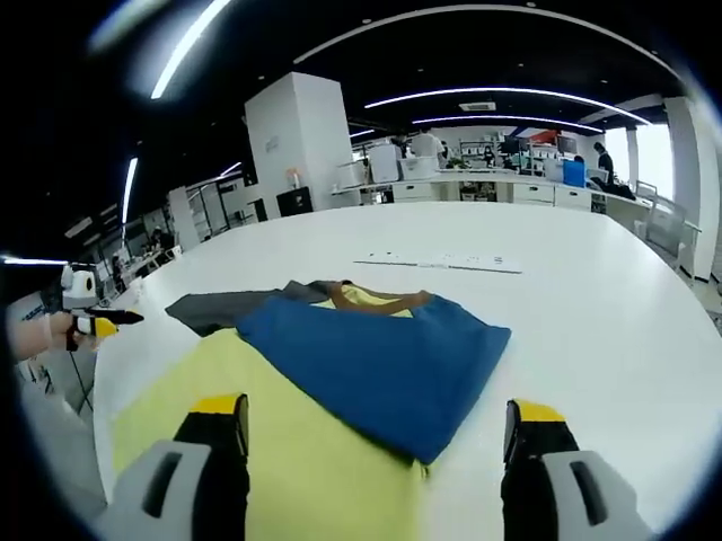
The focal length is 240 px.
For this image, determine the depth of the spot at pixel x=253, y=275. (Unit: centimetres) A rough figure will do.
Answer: 49 centimetres from the camera.
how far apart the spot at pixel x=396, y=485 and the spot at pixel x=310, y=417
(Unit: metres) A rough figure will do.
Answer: I'd say 0.09 metres.
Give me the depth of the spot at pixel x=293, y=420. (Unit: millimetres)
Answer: Maybe 159 millimetres.
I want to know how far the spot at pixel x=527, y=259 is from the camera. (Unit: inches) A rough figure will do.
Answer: 13 inches, roughly.
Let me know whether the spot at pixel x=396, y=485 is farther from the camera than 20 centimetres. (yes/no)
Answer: no
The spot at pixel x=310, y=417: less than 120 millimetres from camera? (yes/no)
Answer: no
